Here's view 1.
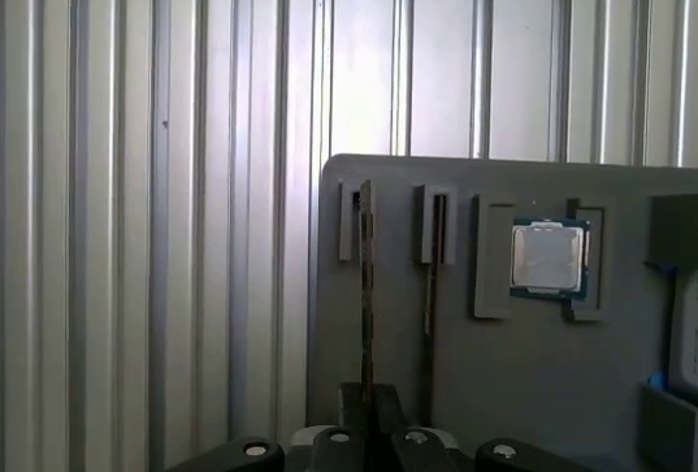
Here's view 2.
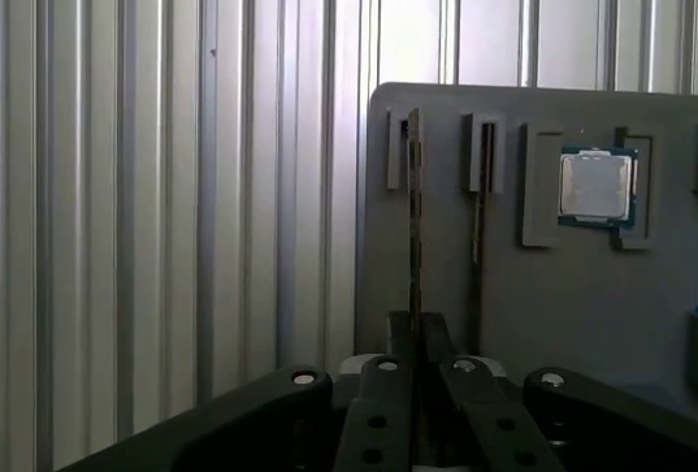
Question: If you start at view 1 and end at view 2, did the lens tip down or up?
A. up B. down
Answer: B

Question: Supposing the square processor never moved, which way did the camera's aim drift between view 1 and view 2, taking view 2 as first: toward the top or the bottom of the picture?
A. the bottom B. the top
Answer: B

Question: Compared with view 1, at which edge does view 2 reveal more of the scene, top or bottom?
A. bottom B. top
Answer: A

